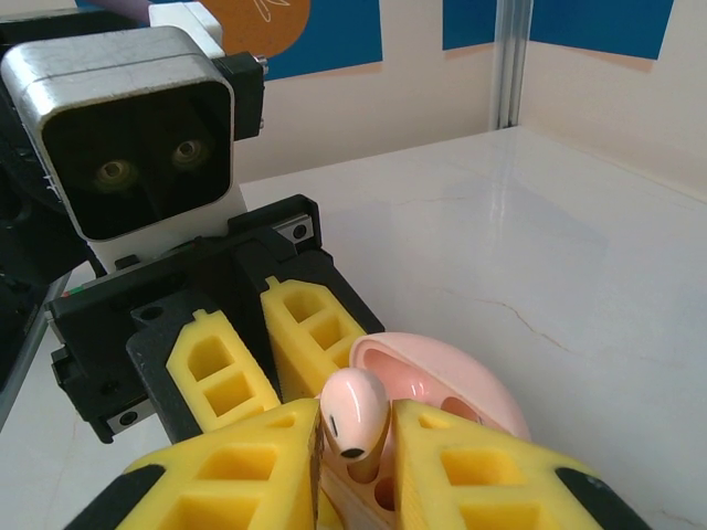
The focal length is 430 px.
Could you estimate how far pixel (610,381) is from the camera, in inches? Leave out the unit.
11.8
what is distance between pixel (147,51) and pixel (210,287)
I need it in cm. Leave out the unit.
7.2
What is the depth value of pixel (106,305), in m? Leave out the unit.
0.124
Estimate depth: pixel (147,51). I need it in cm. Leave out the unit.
9.5
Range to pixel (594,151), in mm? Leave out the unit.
638
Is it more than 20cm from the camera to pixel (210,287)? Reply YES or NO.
NO
